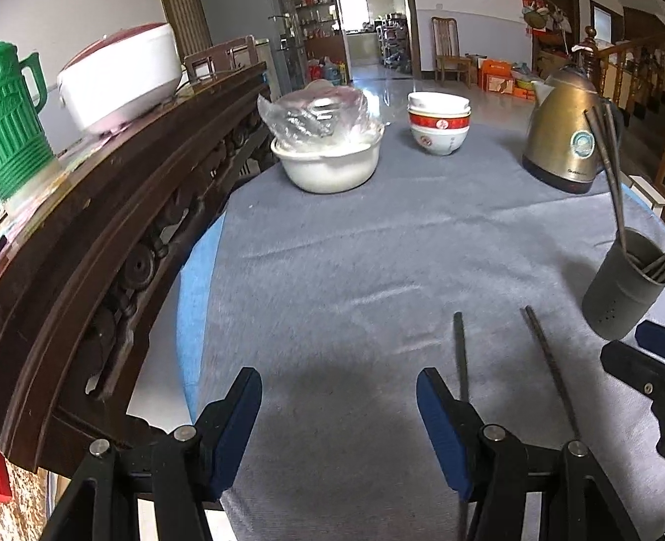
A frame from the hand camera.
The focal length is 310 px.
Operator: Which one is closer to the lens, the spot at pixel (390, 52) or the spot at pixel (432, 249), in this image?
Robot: the spot at pixel (432, 249)
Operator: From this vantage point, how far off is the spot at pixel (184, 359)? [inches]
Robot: 11.8 inches
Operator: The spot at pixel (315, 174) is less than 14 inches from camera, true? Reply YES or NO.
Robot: NO
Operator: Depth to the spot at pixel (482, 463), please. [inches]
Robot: 2.4 inches
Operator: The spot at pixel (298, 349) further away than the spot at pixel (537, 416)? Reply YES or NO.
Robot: YES
